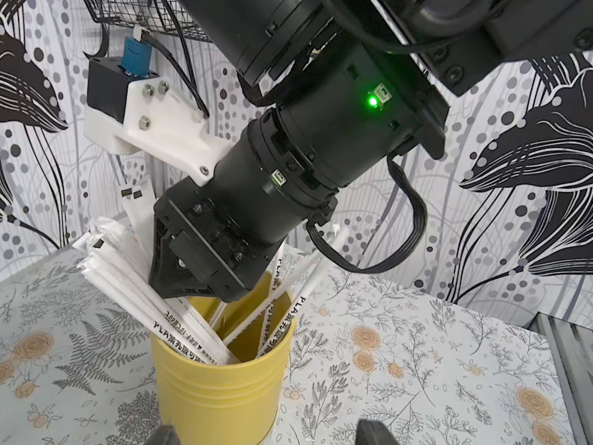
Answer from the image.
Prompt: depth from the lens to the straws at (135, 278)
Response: Around 22.1 cm

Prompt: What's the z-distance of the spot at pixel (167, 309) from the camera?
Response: Around 24.1 cm

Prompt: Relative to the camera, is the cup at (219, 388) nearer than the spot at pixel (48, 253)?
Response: Yes

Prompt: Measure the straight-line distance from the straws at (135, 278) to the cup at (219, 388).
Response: Around 8.9 cm

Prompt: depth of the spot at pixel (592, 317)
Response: Around 57.7 cm

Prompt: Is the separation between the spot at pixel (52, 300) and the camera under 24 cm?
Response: No

